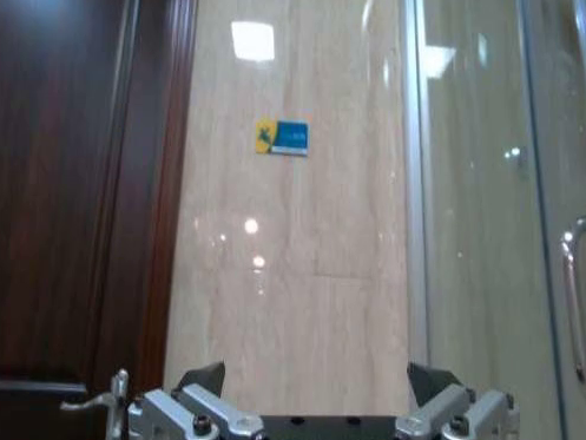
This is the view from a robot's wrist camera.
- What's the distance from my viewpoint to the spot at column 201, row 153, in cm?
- 86.7 centimetres.
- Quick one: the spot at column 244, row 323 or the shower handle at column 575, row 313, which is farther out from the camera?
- The spot at column 244, row 323.
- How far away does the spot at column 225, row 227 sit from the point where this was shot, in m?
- 0.832 metres.
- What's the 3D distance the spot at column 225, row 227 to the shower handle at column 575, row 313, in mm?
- 624 millimetres.
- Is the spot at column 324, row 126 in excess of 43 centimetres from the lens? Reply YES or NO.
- YES.
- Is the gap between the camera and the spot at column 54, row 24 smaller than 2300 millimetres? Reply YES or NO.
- YES.
